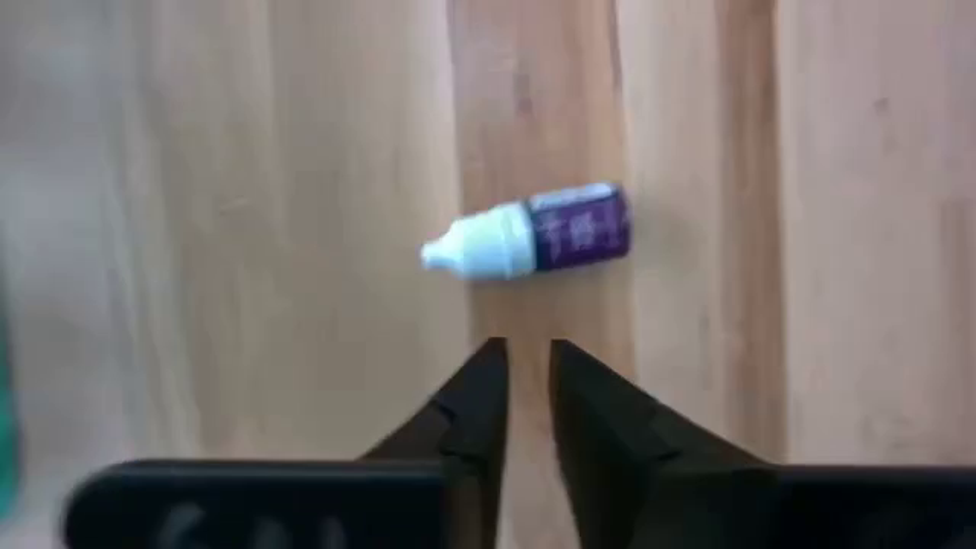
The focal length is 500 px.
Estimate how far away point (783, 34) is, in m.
0.140
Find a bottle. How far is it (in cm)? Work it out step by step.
Location: (554, 231)
Endpoints: (421, 257), (627, 216)
Apparent size = sqrt((627 - 421)**2 + (257 - 216)**2) = 210 px
Physical size ~ 5.4 cm
Distance from the camera = focal length * physical size / apparent size = 500 * 5.4 / 210 = 12.9 cm
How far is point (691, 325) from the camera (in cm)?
13.9
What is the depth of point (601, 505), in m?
0.073
